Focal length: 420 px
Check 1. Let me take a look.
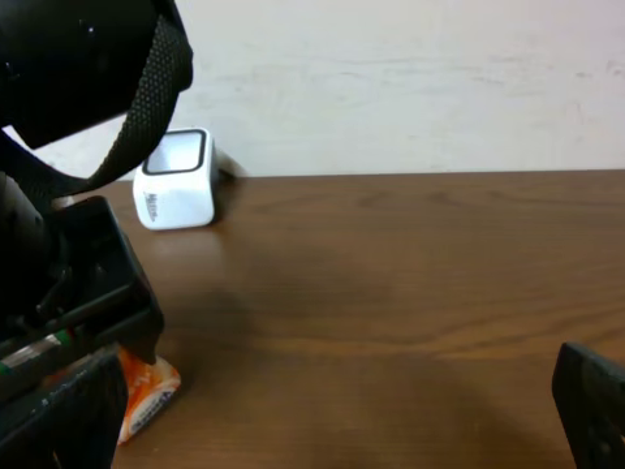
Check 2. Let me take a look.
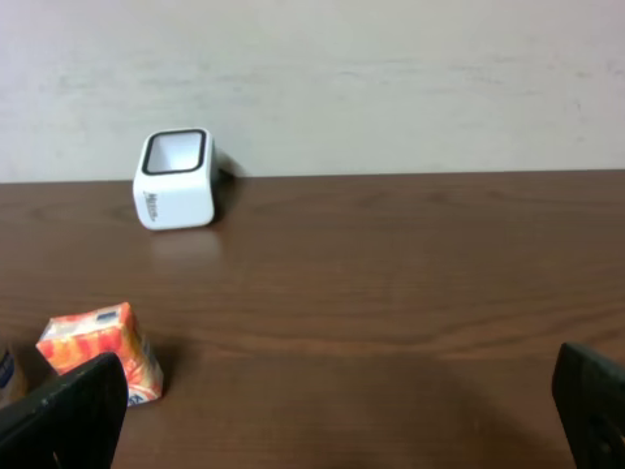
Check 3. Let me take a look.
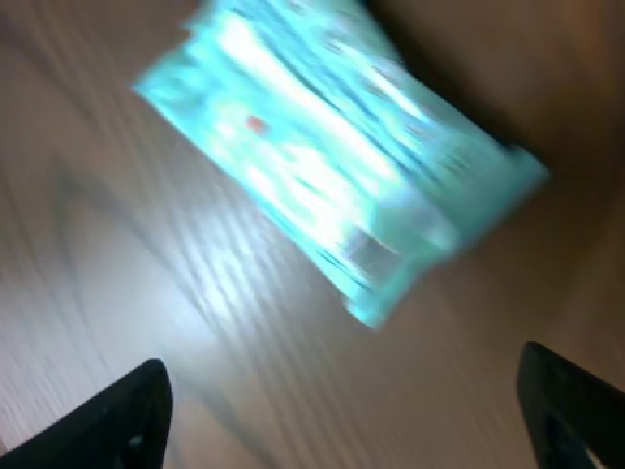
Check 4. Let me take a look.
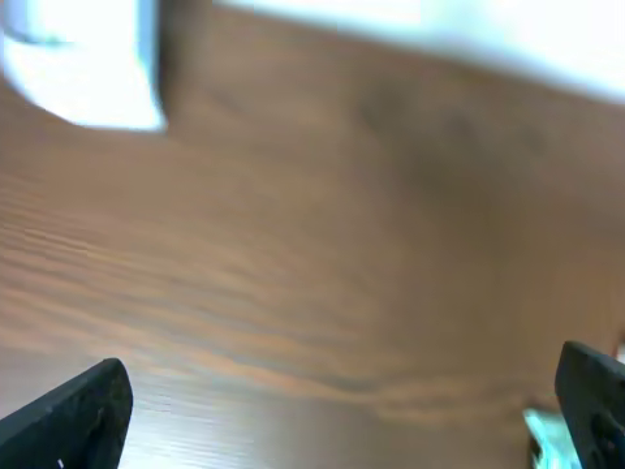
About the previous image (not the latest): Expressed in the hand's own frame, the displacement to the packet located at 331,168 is 0.1 centimeters to the left, 3.2 centimeters up and 6.7 centimeters forward.
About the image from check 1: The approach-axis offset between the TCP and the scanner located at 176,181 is 37.2 centimeters.
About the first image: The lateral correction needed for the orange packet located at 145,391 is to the left.
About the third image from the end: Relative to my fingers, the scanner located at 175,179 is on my left.
